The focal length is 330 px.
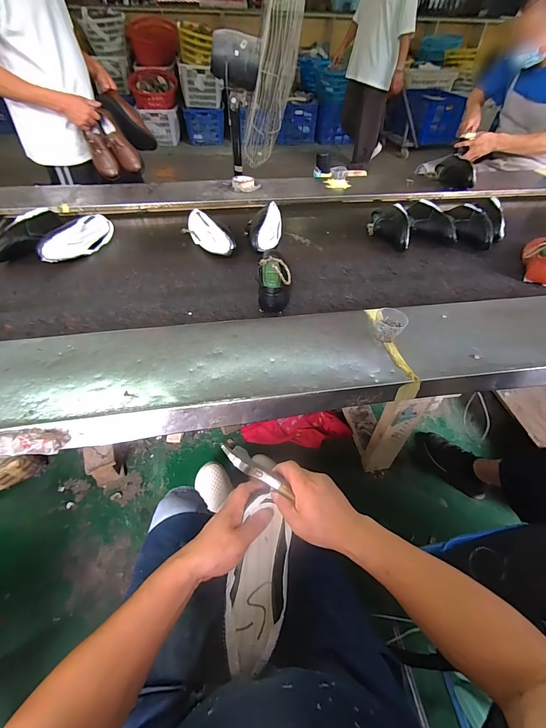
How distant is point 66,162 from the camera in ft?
4.523

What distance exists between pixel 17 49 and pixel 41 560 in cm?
168.9

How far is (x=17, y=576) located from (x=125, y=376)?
0.881 m

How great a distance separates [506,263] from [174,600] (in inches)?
46.74

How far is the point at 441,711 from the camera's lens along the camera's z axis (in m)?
0.779

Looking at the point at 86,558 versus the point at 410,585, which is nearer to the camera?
the point at 410,585

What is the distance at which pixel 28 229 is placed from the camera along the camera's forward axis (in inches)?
38.57

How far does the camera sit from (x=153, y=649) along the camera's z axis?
36.6cm

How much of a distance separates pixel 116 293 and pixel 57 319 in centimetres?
15.2

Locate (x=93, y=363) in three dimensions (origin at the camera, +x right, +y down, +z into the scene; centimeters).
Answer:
(-34.5, 0.0, 63.2)

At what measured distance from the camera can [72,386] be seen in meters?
0.601

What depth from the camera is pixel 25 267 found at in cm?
95.4

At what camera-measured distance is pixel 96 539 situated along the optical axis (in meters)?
1.071

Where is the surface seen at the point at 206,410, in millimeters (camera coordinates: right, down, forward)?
(-116, 82, 576)

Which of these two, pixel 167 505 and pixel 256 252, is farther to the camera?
pixel 256 252

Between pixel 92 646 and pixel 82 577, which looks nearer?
pixel 92 646

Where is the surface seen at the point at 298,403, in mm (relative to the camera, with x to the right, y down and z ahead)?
(47, 73, 604)

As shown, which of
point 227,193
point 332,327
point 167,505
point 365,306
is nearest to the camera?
point 167,505

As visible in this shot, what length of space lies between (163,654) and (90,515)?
840 mm

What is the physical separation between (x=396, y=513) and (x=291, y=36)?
5.469ft

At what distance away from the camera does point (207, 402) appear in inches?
22.82

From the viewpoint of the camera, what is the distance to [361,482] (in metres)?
1.233

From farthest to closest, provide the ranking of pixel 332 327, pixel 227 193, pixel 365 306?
pixel 227 193, pixel 365 306, pixel 332 327
